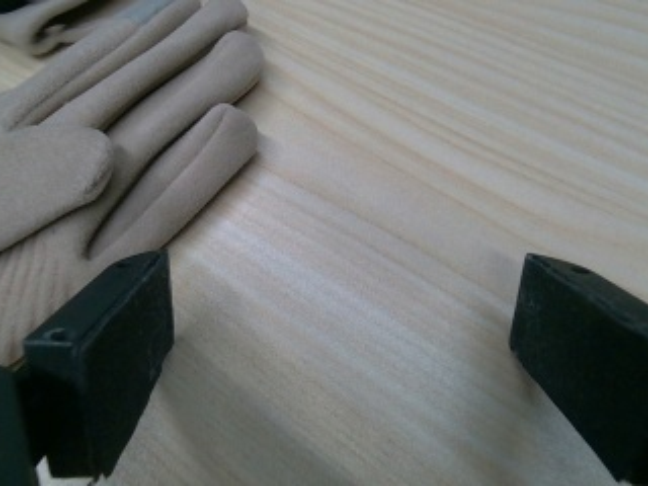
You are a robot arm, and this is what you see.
the depth at the spot at <428, 294>? 4.4 inches.
Which would the camera see as farther away: the spot at <616, 432> or the spot at <365, 399>? The spot at <365, 399>, by depth.
From where this photo was taken, how far away is the spot at <294, 448>? It's roughly 3.7 inches from the lens.
Is the spot at <472, 458> further back in the scene than the spot at <195, 193>? Answer yes or no. no
Camera distance of the spot at <201, 270>? Roughly 4.4 inches.
how far between the spot at <428, 294> and the spot at <472, 458> My estimate is 1.5 inches.
Straight-line distance, the spot at <195, 193> to the spot at <294, 448>? Straight line: 2.7 inches.
